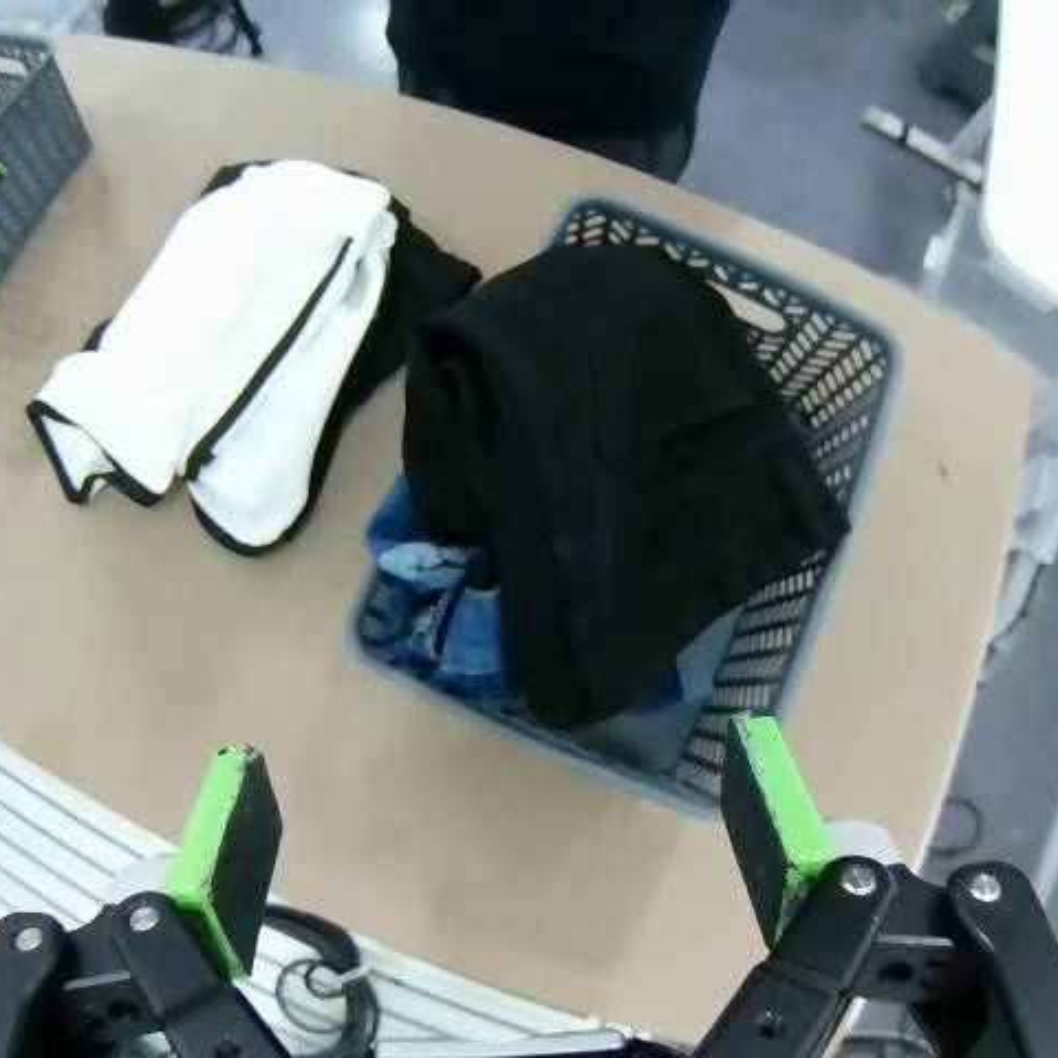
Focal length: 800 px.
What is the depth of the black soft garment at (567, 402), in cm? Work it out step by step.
Real size ≈ 20.0 cm
Edge pixels: (494, 279), (702, 629)
Size in the image = sqrt((702 - 494)^2 + (629 - 279)^2) = 407 px
Depth = focal length * real size / size in the image = 800 * 20.0 / 407 = 39.3 cm
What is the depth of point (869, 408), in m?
0.45
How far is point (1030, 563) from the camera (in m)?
1.49
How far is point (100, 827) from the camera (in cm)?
59.7
